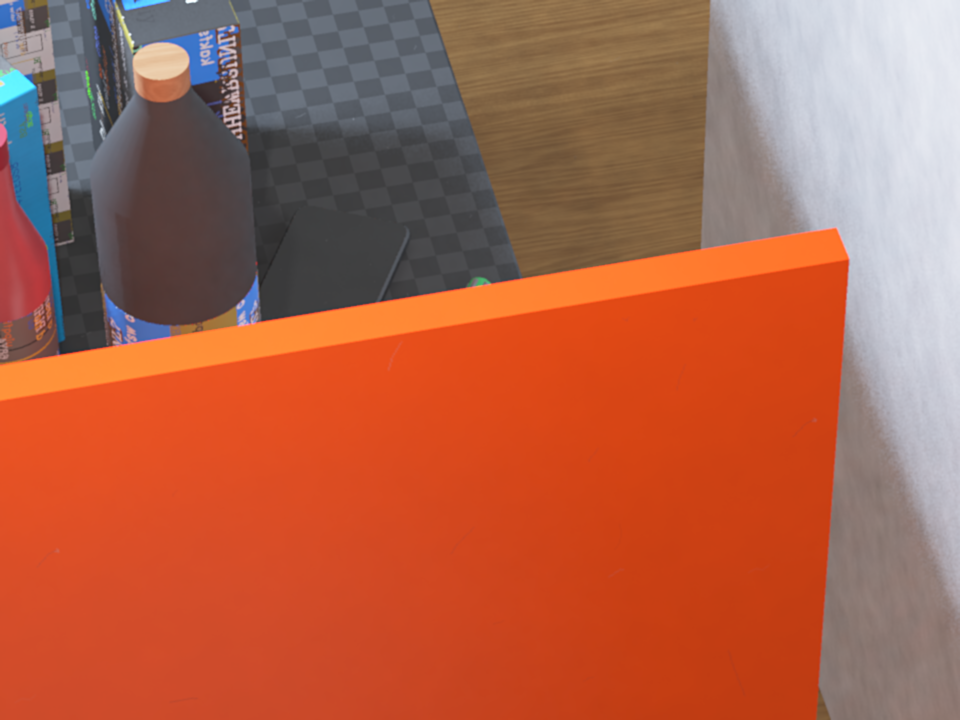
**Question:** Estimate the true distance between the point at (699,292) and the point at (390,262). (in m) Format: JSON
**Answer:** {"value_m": 0.81}

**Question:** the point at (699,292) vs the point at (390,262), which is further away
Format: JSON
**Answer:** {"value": "point at (390,262)"}

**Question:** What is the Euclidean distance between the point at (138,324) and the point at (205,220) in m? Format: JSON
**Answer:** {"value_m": 0.09}

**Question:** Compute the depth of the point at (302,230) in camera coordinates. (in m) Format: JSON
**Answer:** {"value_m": 2.60}

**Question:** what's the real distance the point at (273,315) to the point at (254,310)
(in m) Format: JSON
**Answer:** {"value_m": 0.18}

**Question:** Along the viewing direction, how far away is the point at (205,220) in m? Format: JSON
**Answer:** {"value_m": 2.28}

